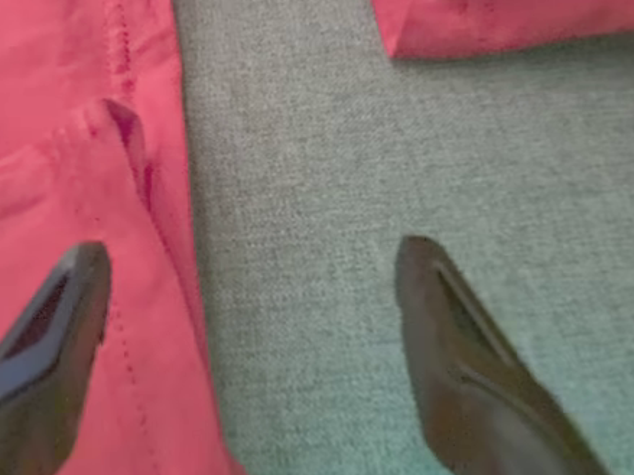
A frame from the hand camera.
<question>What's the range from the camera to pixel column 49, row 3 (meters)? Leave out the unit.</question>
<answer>0.160</answer>
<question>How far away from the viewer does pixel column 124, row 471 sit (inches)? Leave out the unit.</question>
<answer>4.5</answer>
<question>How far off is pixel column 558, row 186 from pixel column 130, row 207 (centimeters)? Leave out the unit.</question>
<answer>8.3</answer>
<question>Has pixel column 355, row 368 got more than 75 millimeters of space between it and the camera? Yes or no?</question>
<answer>yes</answer>
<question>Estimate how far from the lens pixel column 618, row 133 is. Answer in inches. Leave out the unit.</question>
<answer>5.9</answer>
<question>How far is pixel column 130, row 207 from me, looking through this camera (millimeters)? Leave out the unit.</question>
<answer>130</answer>
